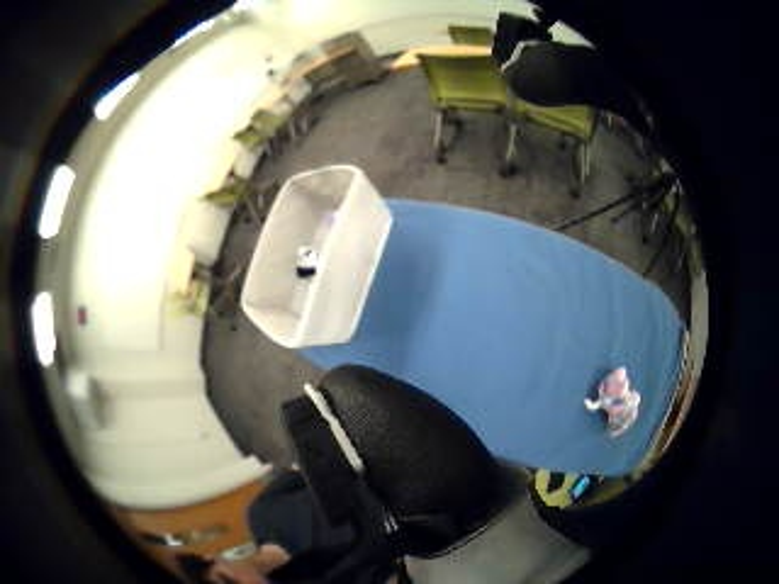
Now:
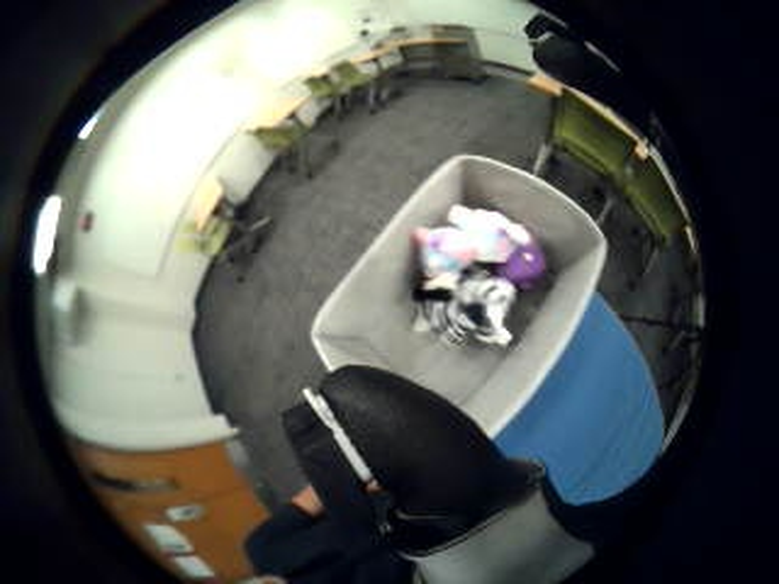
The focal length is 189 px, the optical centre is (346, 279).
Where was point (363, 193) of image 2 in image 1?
hidden
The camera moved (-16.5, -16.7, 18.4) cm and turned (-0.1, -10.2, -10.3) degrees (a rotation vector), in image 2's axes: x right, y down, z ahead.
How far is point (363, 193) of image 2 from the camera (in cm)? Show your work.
In image 1: hidden, so can't triangulate
Depth ≈ 167.6 cm
